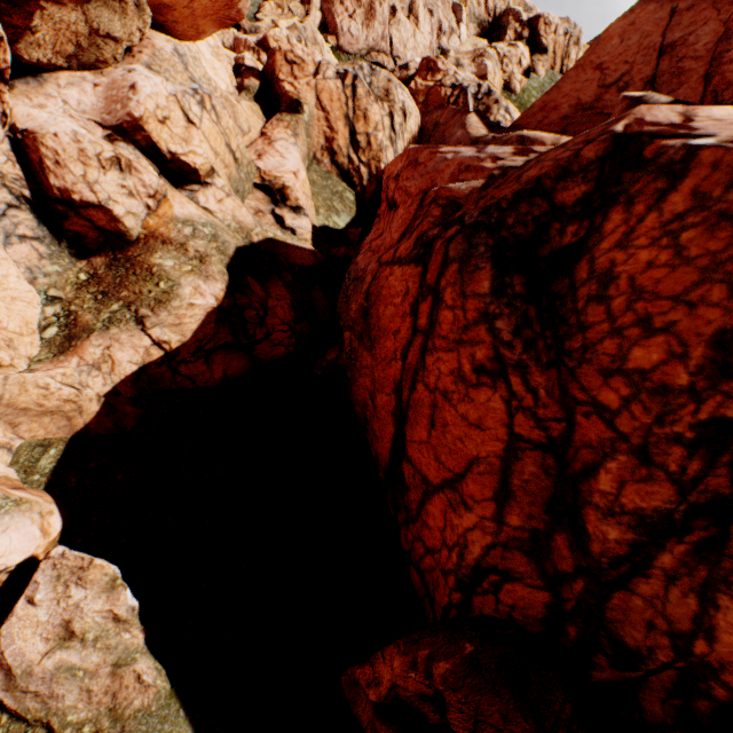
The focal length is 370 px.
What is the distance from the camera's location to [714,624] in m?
6.43

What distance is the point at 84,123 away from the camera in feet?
42.2

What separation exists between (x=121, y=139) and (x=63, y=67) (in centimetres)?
383

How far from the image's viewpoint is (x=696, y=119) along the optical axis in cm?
764

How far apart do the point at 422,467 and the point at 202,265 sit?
35.9ft

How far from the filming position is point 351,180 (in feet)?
88.6

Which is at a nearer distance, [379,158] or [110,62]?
[110,62]

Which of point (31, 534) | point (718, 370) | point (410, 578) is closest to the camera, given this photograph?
point (718, 370)

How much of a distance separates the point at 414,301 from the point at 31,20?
612 inches

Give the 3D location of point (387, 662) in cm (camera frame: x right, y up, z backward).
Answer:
(45, -624, -772)

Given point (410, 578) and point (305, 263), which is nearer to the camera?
point (410, 578)

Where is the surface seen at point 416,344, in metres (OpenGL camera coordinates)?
(1.40, 0.63, -10.29)

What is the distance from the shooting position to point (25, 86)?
12953 millimetres

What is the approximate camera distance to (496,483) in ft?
26.2

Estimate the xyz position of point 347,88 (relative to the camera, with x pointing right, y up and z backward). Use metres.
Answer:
(-1.34, 19.75, -26.06)

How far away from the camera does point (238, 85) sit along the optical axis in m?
26.2

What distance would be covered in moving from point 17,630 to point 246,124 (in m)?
26.2

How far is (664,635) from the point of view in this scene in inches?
269

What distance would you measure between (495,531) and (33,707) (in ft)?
31.2

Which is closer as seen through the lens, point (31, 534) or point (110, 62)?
point (31, 534)

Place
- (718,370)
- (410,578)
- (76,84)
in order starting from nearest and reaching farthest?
1. (718,370)
2. (410,578)
3. (76,84)

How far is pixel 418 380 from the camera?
10008mm

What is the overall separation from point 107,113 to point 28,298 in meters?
7.17
